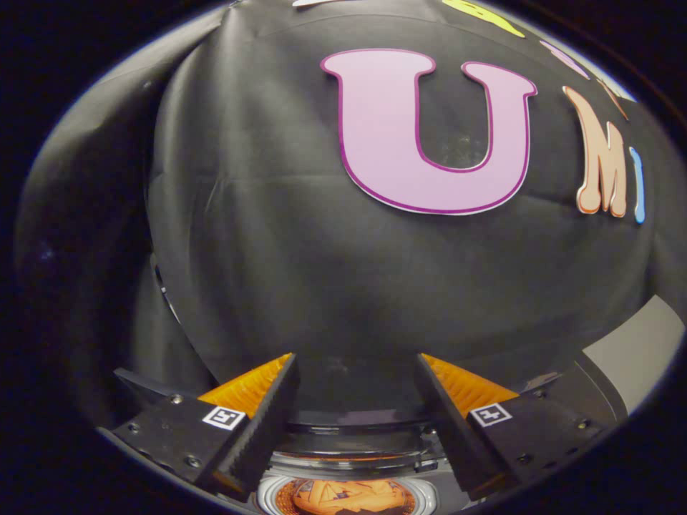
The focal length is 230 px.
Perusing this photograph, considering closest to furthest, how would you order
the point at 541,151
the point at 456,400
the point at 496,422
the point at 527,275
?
the point at 496,422, the point at 456,400, the point at 541,151, the point at 527,275

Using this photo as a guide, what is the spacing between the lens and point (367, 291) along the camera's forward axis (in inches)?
12.87

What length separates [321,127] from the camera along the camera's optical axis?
0.247m

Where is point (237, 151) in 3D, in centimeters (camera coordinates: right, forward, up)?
(-13.6, 24.8, 15.4)

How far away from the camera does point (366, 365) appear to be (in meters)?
0.354

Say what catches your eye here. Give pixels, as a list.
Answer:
- washing machine [350,458]
- raised clear lid [356,429]

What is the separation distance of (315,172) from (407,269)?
0.190m

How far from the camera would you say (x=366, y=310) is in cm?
33.7

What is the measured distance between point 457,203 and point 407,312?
0.636ft

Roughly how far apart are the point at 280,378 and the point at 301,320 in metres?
0.238

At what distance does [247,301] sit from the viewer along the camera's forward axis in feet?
1.046

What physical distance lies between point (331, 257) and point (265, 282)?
10.4 centimetres

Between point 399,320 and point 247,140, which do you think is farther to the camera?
point 399,320

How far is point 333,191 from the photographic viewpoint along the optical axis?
0.282 meters

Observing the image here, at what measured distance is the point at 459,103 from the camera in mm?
206

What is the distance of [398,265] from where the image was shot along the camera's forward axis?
31.1cm

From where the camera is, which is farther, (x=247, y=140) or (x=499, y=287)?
(x=499, y=287)

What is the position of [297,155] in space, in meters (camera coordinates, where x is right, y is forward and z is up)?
(-0.059, 0.263, 0.145)
